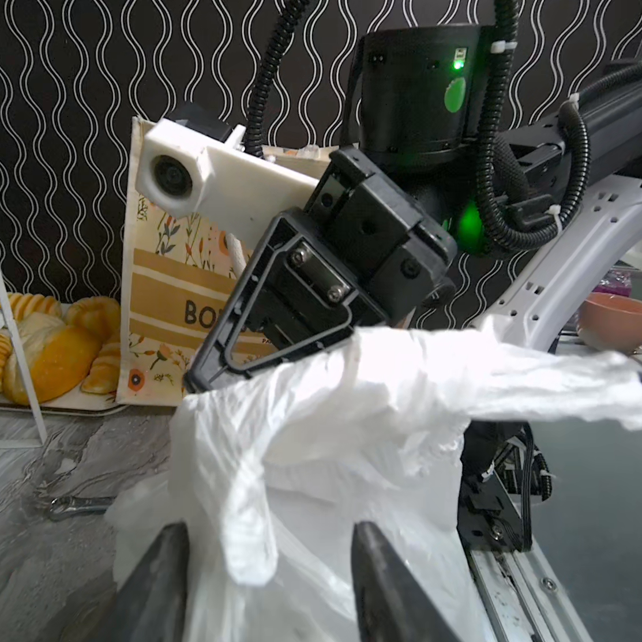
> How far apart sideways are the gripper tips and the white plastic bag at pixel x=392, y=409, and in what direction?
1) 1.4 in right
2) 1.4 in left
1
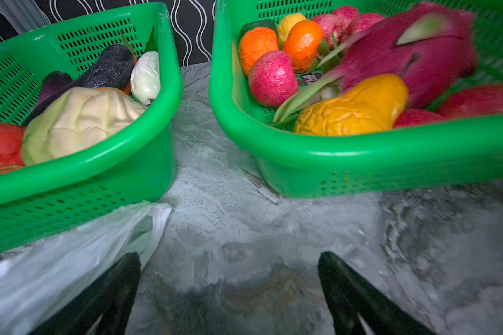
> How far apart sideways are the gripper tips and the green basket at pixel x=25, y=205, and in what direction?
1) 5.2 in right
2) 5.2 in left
2
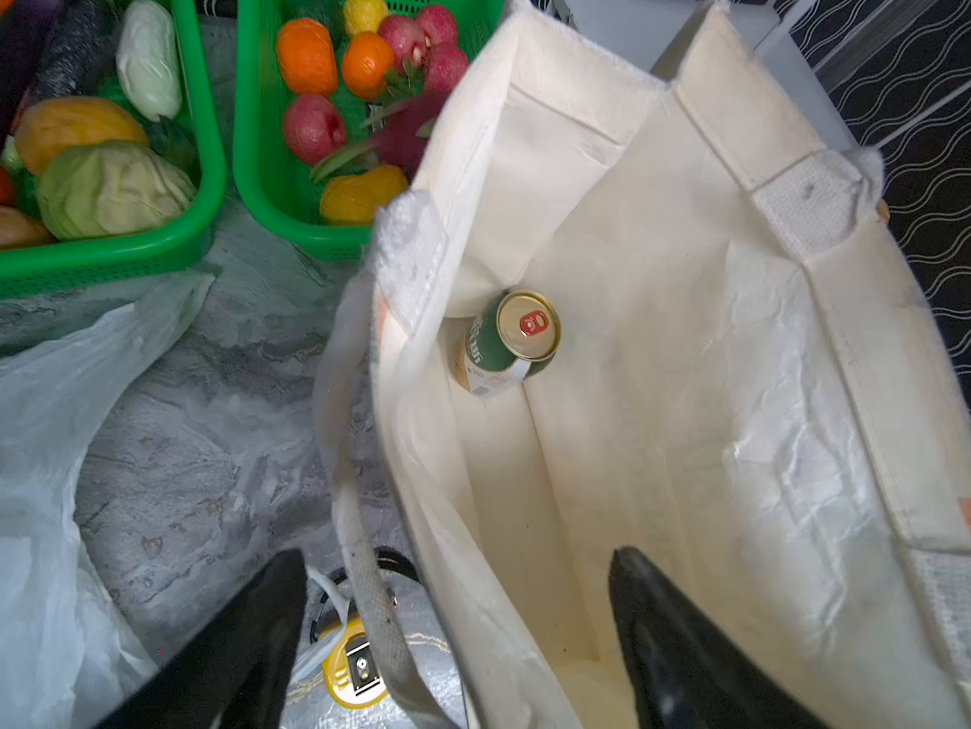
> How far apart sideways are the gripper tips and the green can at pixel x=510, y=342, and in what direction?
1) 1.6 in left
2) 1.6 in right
2
